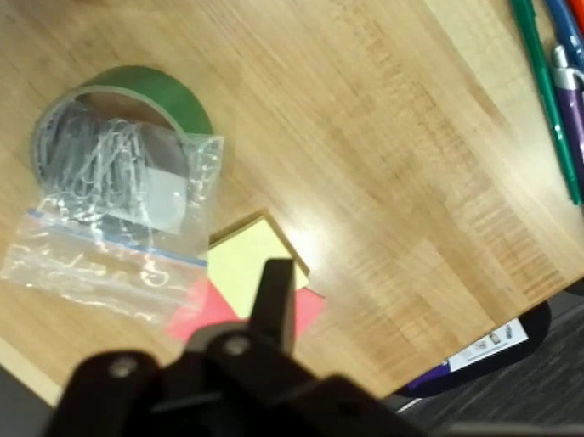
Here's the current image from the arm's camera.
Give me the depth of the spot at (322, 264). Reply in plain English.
It's roughly 0.392 m from the lens.
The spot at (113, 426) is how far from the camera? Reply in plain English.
Its depth is about 0.094 m.
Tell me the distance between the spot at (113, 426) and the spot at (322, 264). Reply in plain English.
They're about 0.301 m apart.
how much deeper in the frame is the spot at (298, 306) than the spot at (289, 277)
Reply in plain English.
Approximately 0.262 m.
